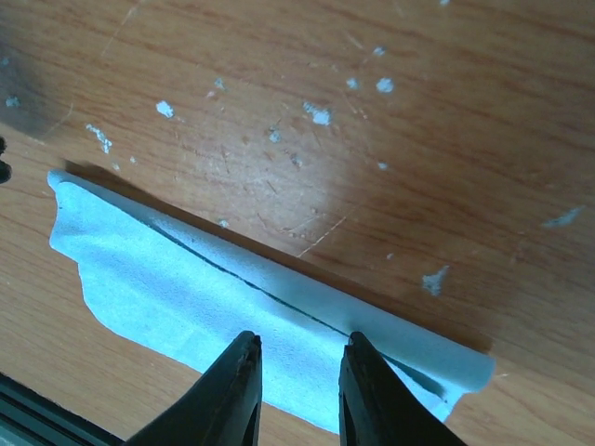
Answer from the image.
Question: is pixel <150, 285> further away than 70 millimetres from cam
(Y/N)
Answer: Y

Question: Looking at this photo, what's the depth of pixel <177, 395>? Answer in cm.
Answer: 15 centimetres

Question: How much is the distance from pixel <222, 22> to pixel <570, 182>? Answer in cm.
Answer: 8 centimetres

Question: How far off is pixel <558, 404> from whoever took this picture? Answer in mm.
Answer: 92 millimetres

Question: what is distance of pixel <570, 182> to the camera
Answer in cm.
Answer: 7 centimetres

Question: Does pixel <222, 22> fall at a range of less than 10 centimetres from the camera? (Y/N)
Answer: Y

